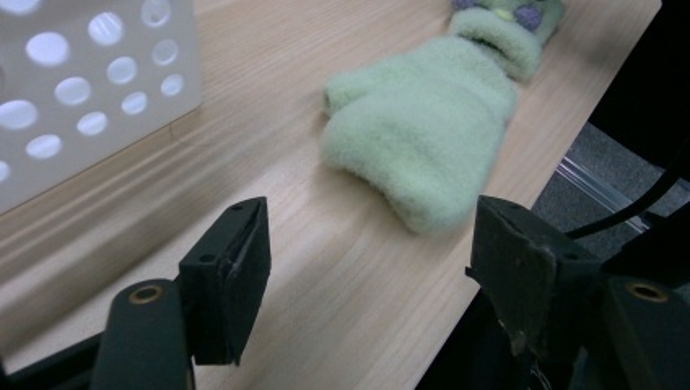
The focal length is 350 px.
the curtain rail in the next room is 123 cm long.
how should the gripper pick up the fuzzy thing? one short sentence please close the jaws gently around its soft middle and lift slowly.
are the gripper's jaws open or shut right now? they're open
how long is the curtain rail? 123 cm long
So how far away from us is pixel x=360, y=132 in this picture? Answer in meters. Its depth is about 0.14 metres.
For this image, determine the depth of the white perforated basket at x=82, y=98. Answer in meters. The camera is 0.11 metres from the white perforated basket at x=82, y=98.
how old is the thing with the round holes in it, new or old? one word unknown
